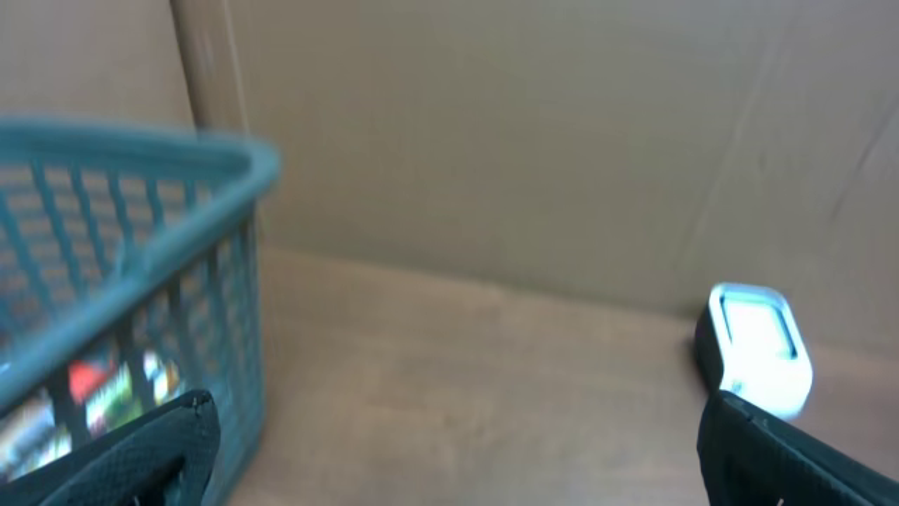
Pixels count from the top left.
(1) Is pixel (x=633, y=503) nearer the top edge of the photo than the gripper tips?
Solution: No.
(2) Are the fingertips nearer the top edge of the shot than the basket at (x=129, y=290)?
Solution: No.
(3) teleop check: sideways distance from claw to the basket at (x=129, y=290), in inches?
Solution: 6.0 inches left.
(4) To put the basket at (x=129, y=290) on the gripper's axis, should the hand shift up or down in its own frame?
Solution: Down.
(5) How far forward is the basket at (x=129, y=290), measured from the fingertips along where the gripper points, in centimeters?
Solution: 11.5 centimeters.
